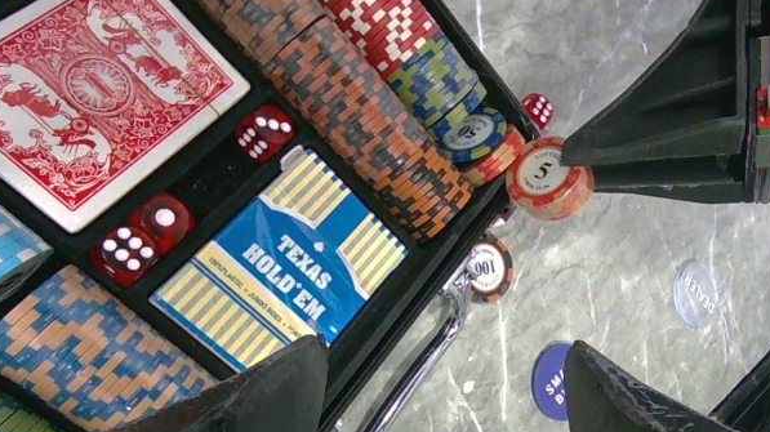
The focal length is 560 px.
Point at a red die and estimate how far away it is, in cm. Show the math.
Pixel: (267, 130)
Opposite edges: (244, 150), (285, 113)
Span in the image = sqrt((285 - 244)**2 + (150 - 113)**2) = 55 px
True span ~ 2.4 cm
Distance from the camera = focal length * true span / span in the image = 560 * 2.4 / 55 = 24.4 cm
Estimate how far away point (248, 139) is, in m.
0.235
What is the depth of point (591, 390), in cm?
11.6
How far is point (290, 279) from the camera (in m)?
0.234
